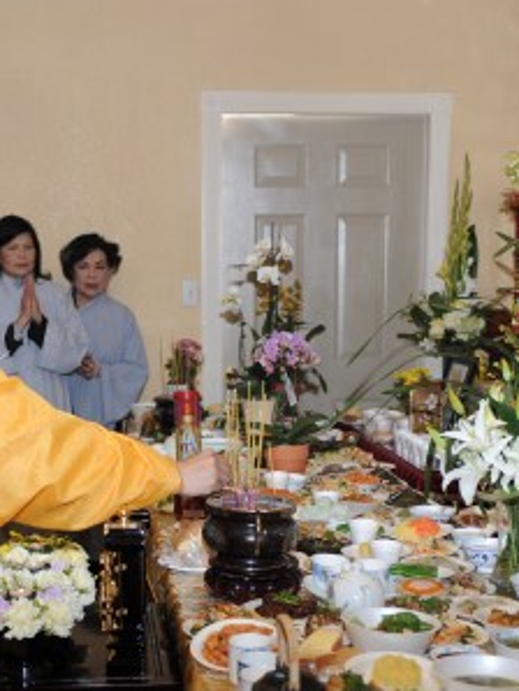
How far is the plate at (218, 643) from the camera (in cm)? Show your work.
Opposite edges: (200, 665), (264, 620)
Real span ≈ 13.4 cm
Span in the image = √((264 - 200)² + (665 - 620)²) = 78 px
Focal length ≈ 1150 px
Distance from the camera = focal length × real span / span in the image = 1150 × 13.4 / 78 = 197.6 cm
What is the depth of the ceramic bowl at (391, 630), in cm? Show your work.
Opposite edges: (345, 624), (440, 626)
Real span ≈ 16.2 cm
Span in the image = √((440 - 345)² + (626 - 624)²) = 95 px
Distance from the camera = focal length × real span / span in the image = 1150 × 16.2 / 95 = 196.1 cm
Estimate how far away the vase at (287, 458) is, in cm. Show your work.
Opposite edges: (266, 457), (309, 457)
Real span ≈ 13.6 cm
Span in the image = 309 - 266 = 43 px
Distance from the camera = focal length × real span / span in the image = 1150 × 13.6 / 43 = 363.7 cm
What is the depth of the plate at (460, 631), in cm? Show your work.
Opposite edges: (432, 640), (488, 641)
Real span ≈ 9.7 cm
Span in the image = √((488 - 432)² + (641 - 640)²) = 56 px
Distance from the camera = focal length × real span / span in the image = 1150 × 9.7 / 56 = 199.2 cm
